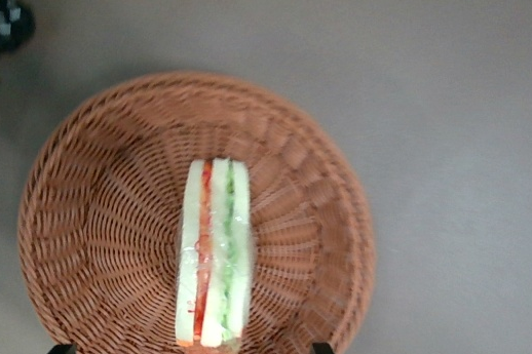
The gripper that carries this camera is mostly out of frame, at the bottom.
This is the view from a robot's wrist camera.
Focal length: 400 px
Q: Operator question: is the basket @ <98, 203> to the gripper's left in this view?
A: yes
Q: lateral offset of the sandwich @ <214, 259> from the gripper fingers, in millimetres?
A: 9 mm left
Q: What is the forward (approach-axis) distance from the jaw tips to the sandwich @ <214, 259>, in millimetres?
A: 125 mm
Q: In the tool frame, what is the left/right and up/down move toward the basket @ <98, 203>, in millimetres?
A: 122 mm left / 32 mm up
